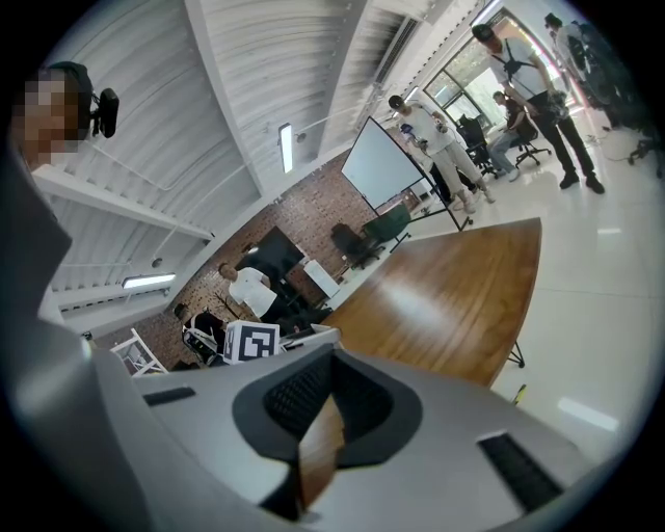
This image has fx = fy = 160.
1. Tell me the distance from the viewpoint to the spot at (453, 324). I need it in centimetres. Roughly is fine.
~25 centimetres
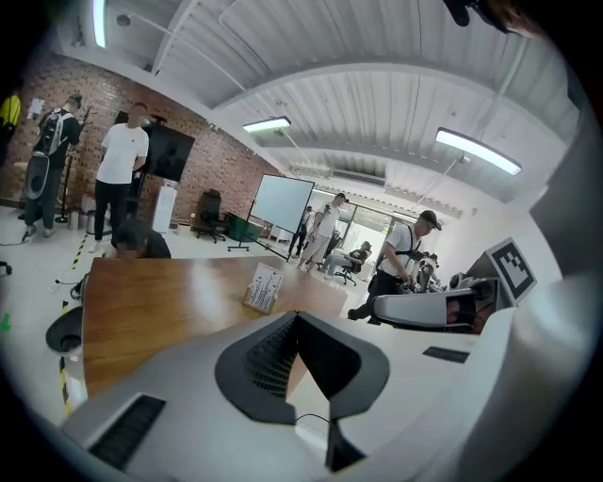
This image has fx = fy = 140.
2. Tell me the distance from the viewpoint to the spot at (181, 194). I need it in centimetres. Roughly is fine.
~245 centimetres
